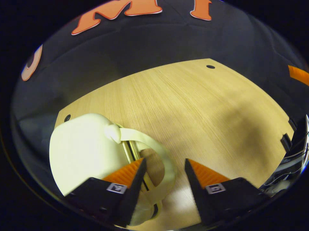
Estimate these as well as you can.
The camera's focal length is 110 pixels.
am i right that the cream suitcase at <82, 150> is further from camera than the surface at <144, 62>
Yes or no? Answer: no
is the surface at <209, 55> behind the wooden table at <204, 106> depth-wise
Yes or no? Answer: yes
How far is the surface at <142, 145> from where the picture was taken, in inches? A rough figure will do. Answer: 10 in
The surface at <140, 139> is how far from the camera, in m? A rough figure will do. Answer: 0.21 m
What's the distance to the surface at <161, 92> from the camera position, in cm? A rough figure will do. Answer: 40 cm
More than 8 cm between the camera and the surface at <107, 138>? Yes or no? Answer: yes
